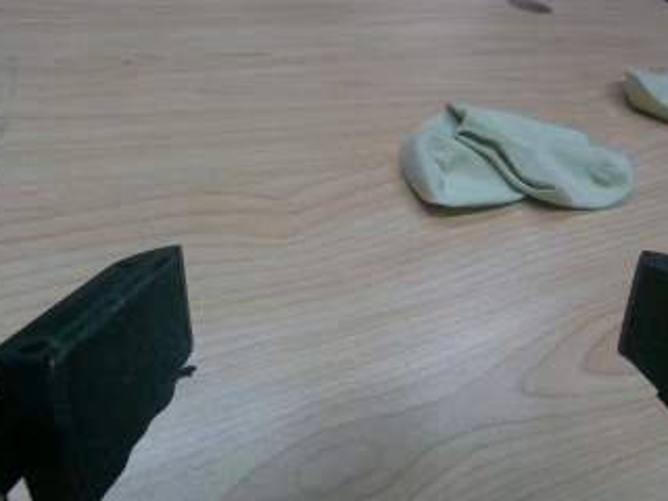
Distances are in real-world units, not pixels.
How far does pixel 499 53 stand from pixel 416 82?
0.373ft

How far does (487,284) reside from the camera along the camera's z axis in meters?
0.181

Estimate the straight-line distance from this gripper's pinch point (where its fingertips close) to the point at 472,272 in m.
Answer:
0.084

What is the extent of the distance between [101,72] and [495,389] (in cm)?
28.6

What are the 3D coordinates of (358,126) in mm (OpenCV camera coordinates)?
(14, -72, 264)

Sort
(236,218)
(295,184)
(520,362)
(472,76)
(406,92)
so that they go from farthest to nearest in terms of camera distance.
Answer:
(472,76), (406,92), (295,184), (236,218), (520,362)

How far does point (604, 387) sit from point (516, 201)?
103 millimetres

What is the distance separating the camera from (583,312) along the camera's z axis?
0.175 metres

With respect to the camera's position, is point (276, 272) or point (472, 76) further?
point (472, 76)

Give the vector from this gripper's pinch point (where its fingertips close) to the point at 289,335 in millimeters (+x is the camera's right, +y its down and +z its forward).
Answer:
(-32, 22, 45)

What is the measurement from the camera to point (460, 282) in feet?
0.596

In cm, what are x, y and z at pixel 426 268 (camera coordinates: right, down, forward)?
(3.9, 0.7, 18.6)

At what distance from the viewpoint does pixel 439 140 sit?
23.0 cm

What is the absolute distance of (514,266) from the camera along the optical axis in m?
0.191

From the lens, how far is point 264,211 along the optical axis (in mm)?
203

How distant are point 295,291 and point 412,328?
0.150 feet

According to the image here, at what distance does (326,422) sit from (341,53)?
28.7 cm

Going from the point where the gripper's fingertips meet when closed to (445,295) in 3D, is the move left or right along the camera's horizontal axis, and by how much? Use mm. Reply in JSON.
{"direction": "right", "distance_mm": 27}

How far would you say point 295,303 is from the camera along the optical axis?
0.168 meters

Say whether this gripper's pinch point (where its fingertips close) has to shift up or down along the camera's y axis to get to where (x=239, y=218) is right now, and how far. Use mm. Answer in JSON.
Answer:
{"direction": "up", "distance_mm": 22}

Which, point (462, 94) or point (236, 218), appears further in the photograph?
point (462, 94)

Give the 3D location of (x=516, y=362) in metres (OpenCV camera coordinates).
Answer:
(0.065, 0.039, 0.156)

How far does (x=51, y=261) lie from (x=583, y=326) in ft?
0.666

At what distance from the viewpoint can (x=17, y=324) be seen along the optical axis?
0.153 metres

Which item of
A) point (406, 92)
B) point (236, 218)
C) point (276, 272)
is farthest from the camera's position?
point (406, 92)

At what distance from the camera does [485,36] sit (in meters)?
0.402

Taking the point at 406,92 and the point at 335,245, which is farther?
the point at 406,92
